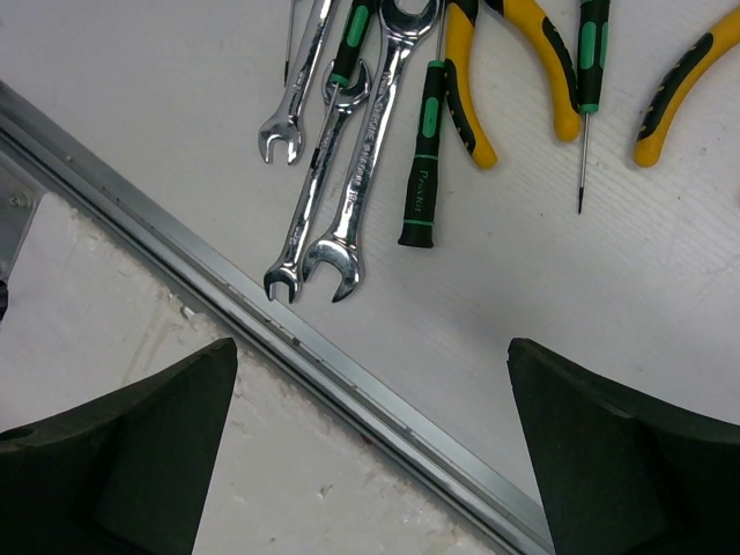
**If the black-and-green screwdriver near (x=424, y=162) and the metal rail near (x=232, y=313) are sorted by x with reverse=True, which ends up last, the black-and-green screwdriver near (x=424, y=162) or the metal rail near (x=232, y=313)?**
the metal rail

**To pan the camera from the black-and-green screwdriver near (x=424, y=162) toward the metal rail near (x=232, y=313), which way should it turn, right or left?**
left

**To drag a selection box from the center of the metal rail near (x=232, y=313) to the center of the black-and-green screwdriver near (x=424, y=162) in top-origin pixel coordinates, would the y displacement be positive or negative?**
negative

